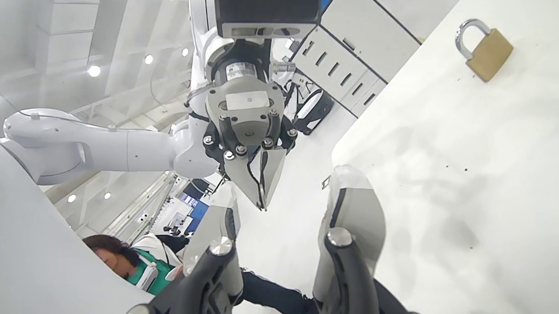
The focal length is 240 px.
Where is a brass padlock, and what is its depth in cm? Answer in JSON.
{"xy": [486, 51], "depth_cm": 24.3}
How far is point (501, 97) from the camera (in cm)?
22.4
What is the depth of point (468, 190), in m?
0.21
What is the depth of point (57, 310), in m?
0.28
